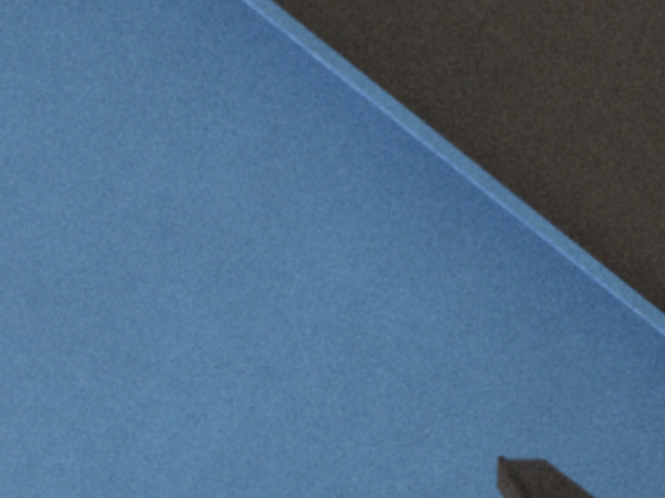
1. Where along the depth axis is pixel <348, 68>, counting from the camera? Tell me briefly.
14.1 cm from the camera.
2. Check whether the distance from the camera to pixel <170, 425> exceeds 9 cm. Answer yes or no.
Yes.
3. What's the range from the camera to pixel <273, 411>? Tell me briefly.
Depth: 17.1 cm.
4. Report the depth value at pixel <605, 309>. Tell me briefly.
17.2 cm or so.
5. Check whether the distance from the camera to pixel <521, 281> is below 8 cm. Answer yes or no.
No.
6. How far off is pixel <243, 289> from pixel <521, 281>? Tell me briefly.
Around 5.3 cm, point to point.
